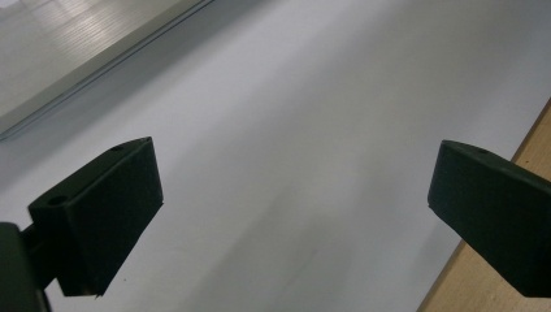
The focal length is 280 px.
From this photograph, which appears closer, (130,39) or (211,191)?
(211,191)

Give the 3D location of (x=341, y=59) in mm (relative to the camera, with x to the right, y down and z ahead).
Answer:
(45, -67, 193)

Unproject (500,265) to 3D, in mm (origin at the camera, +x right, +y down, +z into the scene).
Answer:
(53, 26, 66)

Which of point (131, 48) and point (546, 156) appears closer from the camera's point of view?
point (546, 156)

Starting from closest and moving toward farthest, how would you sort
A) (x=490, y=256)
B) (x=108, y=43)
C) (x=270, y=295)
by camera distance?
(x=490, y=256) < (x=270, y=295) < (x=108, y=43)

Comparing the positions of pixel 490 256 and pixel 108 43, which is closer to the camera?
pixel 490 256

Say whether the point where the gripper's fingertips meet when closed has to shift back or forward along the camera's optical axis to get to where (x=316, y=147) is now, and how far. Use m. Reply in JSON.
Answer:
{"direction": "forward", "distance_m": 0.047}

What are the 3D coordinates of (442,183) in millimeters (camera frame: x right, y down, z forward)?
(50, 8, 85)

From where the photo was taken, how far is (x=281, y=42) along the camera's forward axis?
21.0cm

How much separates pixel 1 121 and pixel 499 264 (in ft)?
0.866

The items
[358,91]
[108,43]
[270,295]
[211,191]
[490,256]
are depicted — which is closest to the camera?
[490,256]

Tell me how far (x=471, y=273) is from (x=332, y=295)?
0.059 meters

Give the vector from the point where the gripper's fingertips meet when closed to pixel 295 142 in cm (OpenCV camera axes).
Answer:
(0.2, -1.0, 5.1)

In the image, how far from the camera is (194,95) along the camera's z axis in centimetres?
19.2

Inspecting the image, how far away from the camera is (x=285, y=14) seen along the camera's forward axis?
0.227 meters

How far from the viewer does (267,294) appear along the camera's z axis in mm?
122

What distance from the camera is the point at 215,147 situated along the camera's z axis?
16.7 centimetres

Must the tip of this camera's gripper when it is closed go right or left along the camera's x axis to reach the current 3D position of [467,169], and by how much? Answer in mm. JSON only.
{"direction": "right", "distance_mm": 42}

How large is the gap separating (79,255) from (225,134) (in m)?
0.115

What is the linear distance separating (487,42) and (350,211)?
0.503 feet

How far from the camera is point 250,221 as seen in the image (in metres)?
0.141

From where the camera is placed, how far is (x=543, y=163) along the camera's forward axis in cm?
13.9

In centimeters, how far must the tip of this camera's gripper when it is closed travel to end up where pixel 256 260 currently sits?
5.3

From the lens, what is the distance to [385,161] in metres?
0.149

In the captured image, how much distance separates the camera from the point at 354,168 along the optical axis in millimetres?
149

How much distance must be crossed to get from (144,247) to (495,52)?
23.8 cm
